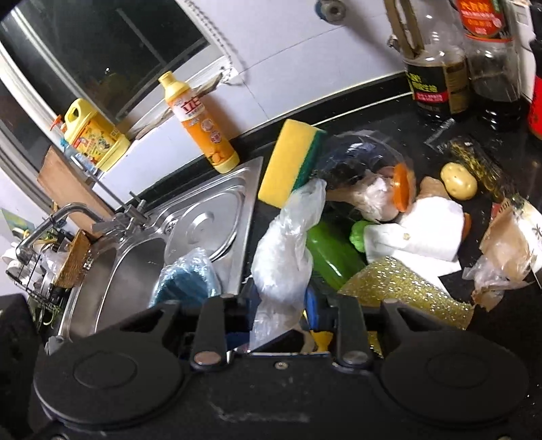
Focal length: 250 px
1. Is the measured width of the yellow sponge at (294,156) below 8 centimeters? Format: JSON
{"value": true}
2. As the image shows it, is the potato at (460,183) left or right of the yellow sponge at (294,156)? Format: JSON
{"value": "right"}
